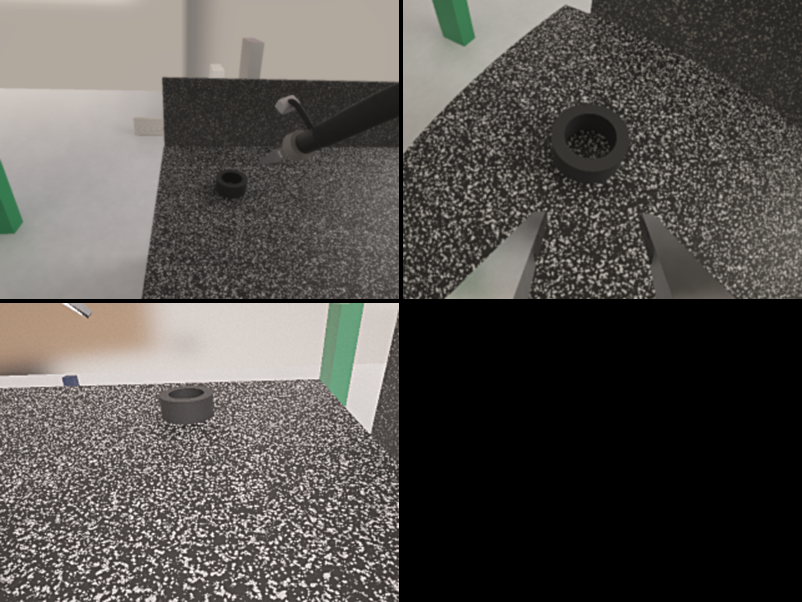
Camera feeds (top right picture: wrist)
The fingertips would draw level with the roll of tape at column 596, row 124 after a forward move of 27.1 cm.
